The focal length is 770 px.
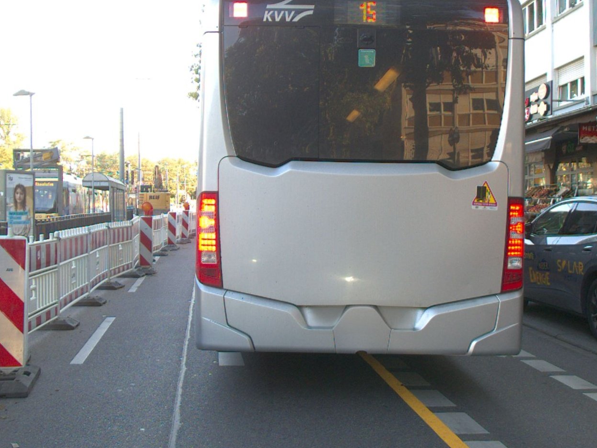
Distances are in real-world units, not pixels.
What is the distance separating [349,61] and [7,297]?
10.8 ft

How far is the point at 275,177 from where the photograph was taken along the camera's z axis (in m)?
5.66

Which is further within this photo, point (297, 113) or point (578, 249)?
point (578, 249)

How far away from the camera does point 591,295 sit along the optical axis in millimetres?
8994

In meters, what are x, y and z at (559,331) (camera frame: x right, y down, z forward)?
(3.14, 1.23, 9.43)

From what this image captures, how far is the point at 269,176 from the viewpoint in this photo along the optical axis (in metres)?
5.69

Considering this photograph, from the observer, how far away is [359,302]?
5.72 m

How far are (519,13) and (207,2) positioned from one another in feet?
7.53

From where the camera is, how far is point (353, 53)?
224 inches

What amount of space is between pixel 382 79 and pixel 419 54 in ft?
1.07

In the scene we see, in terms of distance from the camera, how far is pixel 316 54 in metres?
5.68

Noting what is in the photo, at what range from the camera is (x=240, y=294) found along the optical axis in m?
5.71

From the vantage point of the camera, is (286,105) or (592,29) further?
(592,29)

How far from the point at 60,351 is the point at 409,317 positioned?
12.8ft

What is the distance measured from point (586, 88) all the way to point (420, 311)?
62.3 feet

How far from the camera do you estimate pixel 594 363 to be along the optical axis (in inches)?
304

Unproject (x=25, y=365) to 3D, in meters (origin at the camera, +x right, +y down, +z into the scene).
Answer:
(-2.25, 1.11, 6.38)

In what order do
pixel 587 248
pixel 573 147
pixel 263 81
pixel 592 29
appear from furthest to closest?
pixel 573 147 → pixel 592 29 → pixel 587 248 → pixel 263 81

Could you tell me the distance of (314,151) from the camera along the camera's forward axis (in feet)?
18.7

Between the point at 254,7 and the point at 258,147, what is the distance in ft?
3.22

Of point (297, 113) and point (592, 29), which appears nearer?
point (297, 113)

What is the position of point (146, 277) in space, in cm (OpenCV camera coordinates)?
(-312, 104, 1591)

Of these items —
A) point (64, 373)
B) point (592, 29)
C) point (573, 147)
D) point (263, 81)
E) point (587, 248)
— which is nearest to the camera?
point (263, 81)
